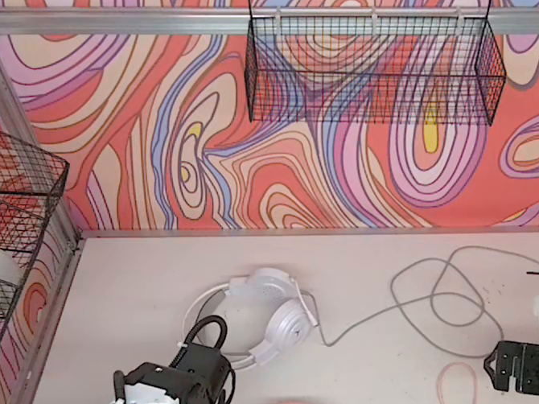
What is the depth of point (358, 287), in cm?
114.2
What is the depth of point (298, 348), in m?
1.037
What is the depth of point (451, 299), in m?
1.131
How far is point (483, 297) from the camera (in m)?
1.138
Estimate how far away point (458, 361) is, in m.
1.051
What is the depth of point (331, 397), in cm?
99.2
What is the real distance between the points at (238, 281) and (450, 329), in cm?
40.0
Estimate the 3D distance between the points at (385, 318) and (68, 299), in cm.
60.7
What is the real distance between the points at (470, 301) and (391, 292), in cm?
15.1
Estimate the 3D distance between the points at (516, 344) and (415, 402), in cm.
25.2
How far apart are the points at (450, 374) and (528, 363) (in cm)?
26.9
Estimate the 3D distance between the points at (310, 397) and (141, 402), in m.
0.440
